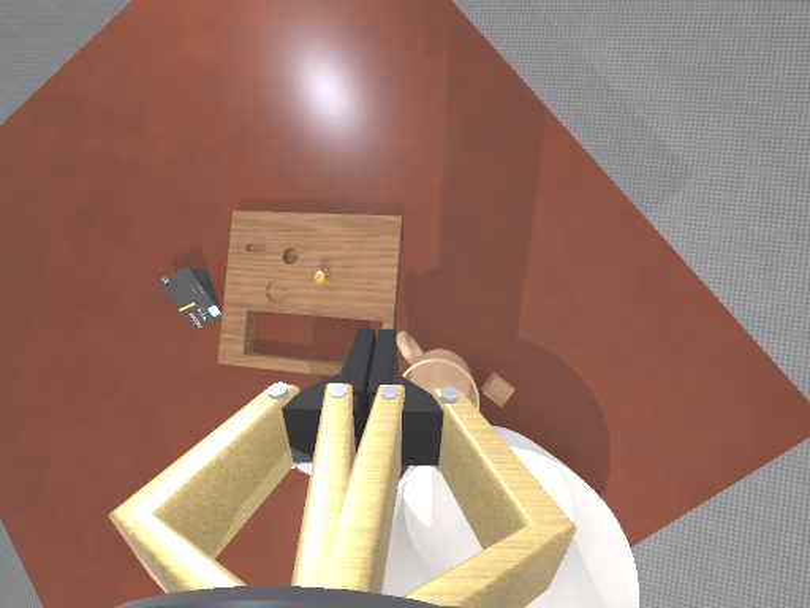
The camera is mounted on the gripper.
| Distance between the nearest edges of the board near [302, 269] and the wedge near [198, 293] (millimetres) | 13 mm |
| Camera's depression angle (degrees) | 81 degrees |
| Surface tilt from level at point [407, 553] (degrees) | 79 degrees |
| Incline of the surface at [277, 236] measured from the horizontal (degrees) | 0 degrees |
